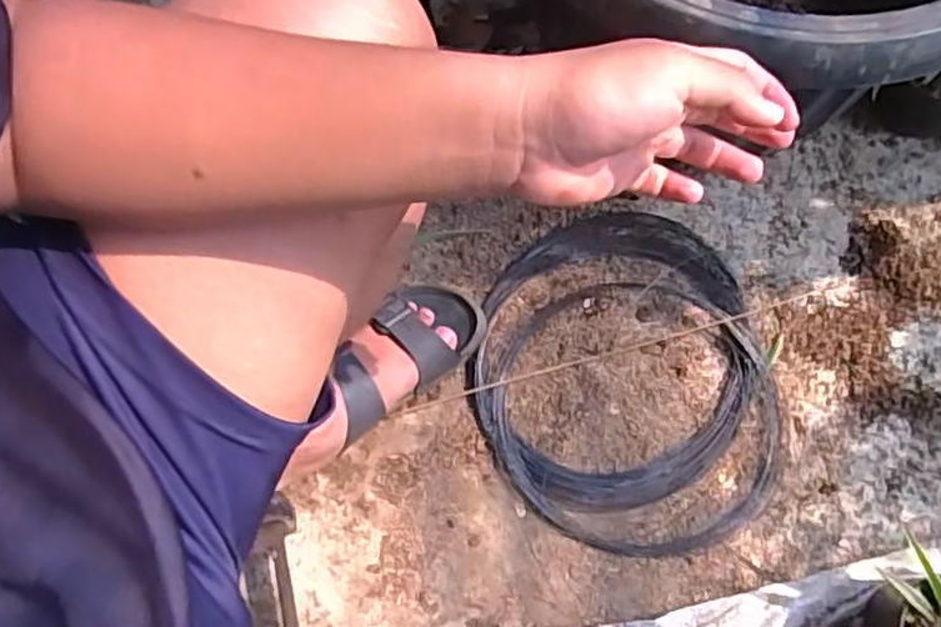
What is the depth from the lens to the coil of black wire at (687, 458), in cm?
78.1
